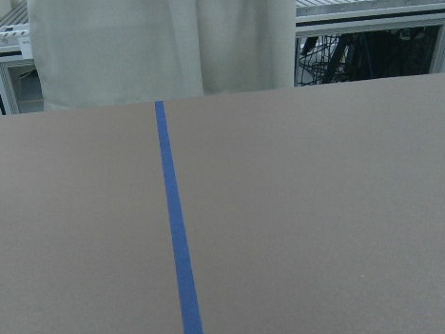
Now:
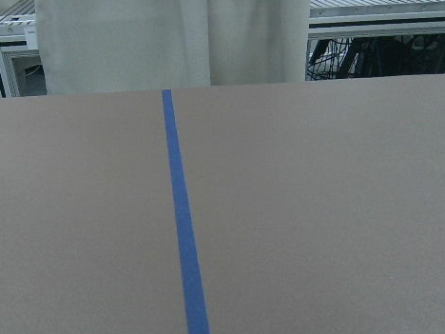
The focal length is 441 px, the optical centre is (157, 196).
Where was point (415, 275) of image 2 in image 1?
[383, 272]
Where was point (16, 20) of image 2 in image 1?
[10, 30]
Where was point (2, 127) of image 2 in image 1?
[6, 144]
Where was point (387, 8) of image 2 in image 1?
[372, 3]
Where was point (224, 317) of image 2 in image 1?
[216, 317]
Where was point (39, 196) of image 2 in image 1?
[45, 211]
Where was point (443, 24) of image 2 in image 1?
[427, 17]
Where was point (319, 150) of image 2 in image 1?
[302, 157]
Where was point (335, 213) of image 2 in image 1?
[314, 217]
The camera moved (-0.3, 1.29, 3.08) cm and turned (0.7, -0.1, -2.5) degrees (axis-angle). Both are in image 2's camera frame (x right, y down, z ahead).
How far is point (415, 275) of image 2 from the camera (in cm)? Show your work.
Same point in image 1: (383, 272)
Lens distortion: small
With the camera's turn undone = (383, 272) rotated by (-0.7, 0.1, 2.5) degrees = (381, 287)
Disparity in x = 381 - 415 = -34 px
Pixels from centre = 381 - 157 = 224 px
Depth = (focal length × move right - pixels from centre × move ahead) / disparity = (441 × (-0.3) - 224 × 3.08) / (-34) = (-132.3 - 689.92) / (-34) = -822.22 / (-34) = 24.2 cm
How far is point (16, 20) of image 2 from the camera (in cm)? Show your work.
Same point in image 1: (10, 30)
Lens distortion: small
With the camera's turn undone = (10, 30) rotated by (-0.7, 0.1, 2.5) degrees = (19, 30)
Disparity in y = 30 - 20 = 10 px
Pixels from centre = 30 - 196 = -166 px
Depth = (focal length × move down - pixels from centre × move ahead) / disparity = (441 × 1.29 - (-166) × 3.08) / 10 = (568.89 - (-511.28)) / 10 = 1080.17 / 10 = 108.0 cm
